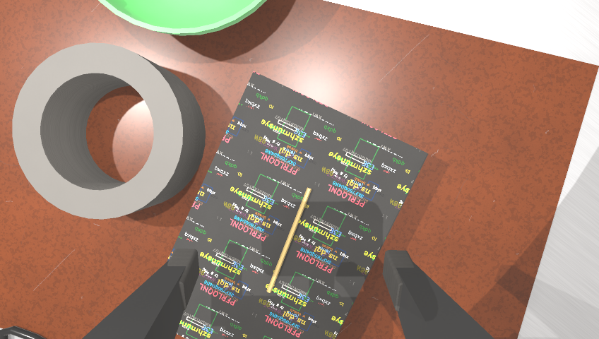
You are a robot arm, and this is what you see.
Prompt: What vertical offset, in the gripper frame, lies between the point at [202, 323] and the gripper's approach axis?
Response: 0.103 m down

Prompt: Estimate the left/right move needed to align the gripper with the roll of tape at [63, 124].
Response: 0.163 m left

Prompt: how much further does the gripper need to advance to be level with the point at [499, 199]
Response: 0.119 m

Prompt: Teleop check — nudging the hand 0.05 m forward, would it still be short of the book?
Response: yes

